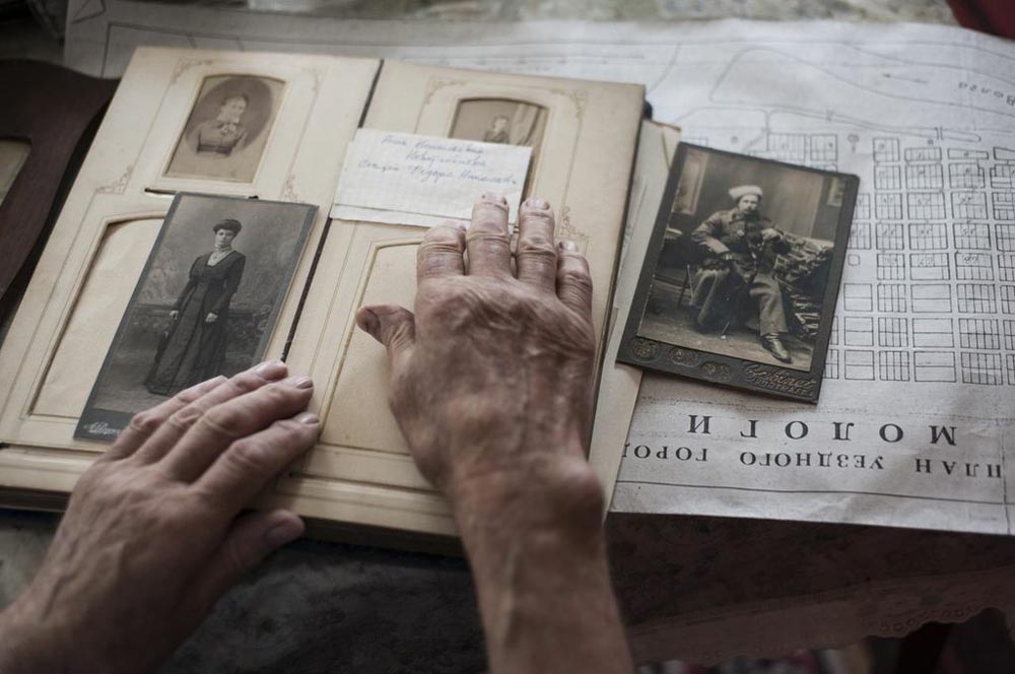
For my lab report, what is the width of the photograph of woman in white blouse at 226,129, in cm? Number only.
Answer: 5.5
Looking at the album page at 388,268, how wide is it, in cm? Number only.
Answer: 21.5
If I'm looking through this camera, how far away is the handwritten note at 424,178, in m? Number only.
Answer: 0.707
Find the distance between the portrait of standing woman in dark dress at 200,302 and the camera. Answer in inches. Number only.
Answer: 26.1
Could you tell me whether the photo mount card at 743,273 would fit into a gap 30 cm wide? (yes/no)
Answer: Yes.
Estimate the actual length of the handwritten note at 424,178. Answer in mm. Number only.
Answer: 118
